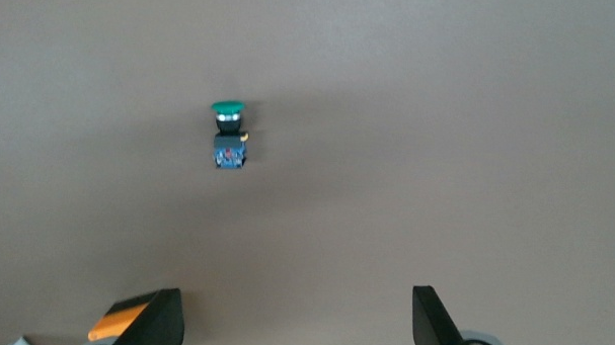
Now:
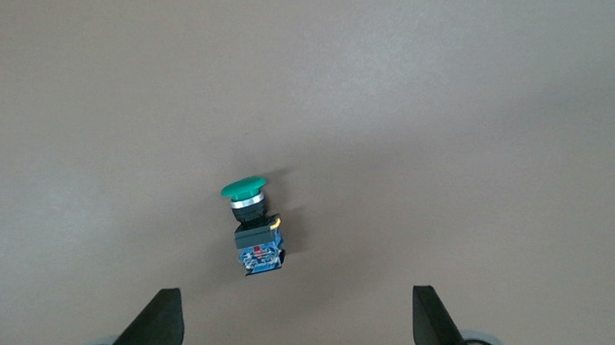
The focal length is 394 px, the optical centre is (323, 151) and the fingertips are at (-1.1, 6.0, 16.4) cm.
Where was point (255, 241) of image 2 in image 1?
[228, 145]
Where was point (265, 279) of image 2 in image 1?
[229, 174]
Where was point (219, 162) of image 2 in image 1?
[212, 83]
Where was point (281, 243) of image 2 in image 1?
[244, 152]
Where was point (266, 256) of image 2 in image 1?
[233, 158]
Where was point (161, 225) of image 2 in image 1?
[160, 118]
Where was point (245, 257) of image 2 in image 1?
[218, 155]
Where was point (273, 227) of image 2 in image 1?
[242, 139]
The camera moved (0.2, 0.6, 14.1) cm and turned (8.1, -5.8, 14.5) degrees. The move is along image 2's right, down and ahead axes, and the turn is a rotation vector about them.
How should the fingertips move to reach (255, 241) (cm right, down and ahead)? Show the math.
Same point in image 1: (228, 145)
Lens distortion: small
Without the rotation = (228, 145) rotated by (-8.1, 5.8, -14.5) degrees = (277, 219)
Shift in x = 277 - 255 = 22 px
Pixels from centre = 277 - 323 = -46 px
Depth = (focal length · move right - pixels from centre · move ahead) / shift = (394 · 0.2 - (-46) · 14.1) / 22 = (78.8 - (-648.6)) / 22 = 727.4 / 22 = 33.1 cm
Right of the camera = (x - centre x) · depth / focal length = (255 - 323) · 33.1 / 394 = -5.7 cm
Down from the camera = (y - centre y) · depth / focal length = (241 - 151) · 33.1 / 394 = 7.6 cm
From the fingertips = (right, down, depth) - fingertips = (-5.7, 7.6, 33.1) - (-1.1, 6.0, 16.4) = (-4.6, 1.6, 16.7) cm
Between the fingers? no
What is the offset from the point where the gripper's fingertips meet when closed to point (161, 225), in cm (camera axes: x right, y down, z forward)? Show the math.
Same point in image 1: (160, 118)
Lens distortion: small
Without the rotation = (160, 118) rotated by (-8.1, 5.8, -14.5) degrees = (208, 209)
Shift in x = 208 - 161 = 47 px
Pixels from centre = 208 - 323 = -115 px
Depth = (focal length · move right - pixels from centre · move ahead) / shift = (394 · 0.2 - (-115) · 14.1) / 47 = (78.8 - (-1621.5)) / 47 = 1700.3 / 47 = 36.2 cm
Right of the camera = (x - centre x) · depth / focal length = (161 - 323) · 36.2 / 394 = -14.9 cm
Down from the camera = (y - centre y) · depth / focal length = (225 - 151) · 36.2 / 394 = 6.8 cm
From the fingertips = (right, down, depth) - fingertips = (-14.9, 6.8, 36.2) - (-1.1, 6.0, 16.4) = (-13.8, 0.8, 19.8) cm
Between the fingers? no
